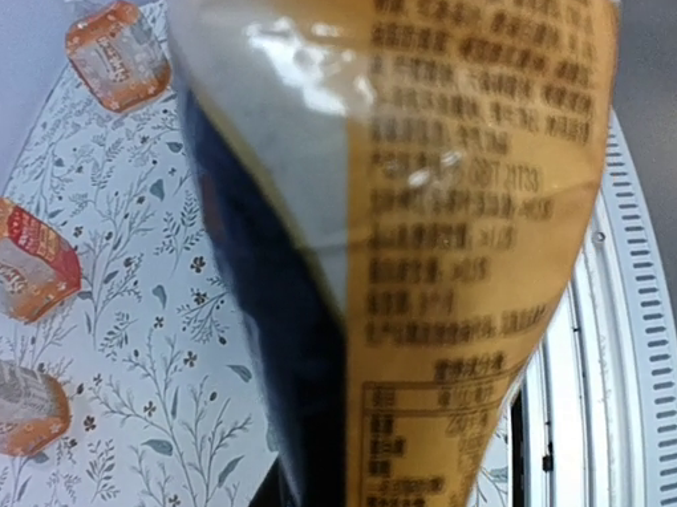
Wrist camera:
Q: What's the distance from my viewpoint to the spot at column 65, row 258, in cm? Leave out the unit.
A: 42.9
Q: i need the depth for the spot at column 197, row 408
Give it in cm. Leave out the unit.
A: 36.2
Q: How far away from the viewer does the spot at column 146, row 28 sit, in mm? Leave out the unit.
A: 490
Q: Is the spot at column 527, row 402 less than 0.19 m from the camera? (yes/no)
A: No
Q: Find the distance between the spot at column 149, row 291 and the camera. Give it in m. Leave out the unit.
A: 0.426
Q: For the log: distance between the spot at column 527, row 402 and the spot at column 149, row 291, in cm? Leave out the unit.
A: 35.6
